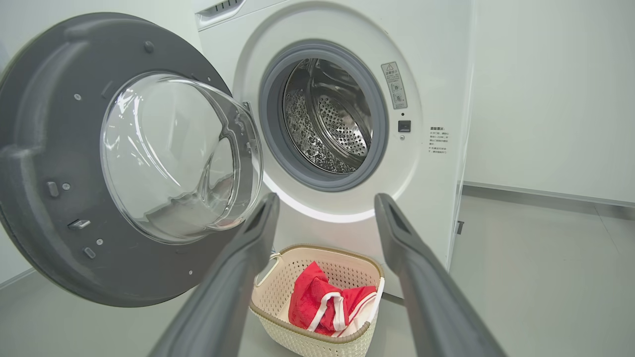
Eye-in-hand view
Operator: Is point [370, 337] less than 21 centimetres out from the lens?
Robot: No
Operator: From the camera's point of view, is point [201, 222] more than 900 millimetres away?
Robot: No
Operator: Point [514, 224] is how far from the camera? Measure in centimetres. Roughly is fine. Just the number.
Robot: 84
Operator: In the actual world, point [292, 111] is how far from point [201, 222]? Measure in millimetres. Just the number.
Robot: 356
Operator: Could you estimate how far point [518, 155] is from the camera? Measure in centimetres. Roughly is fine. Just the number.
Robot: 86
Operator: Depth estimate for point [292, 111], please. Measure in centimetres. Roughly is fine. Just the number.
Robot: 60
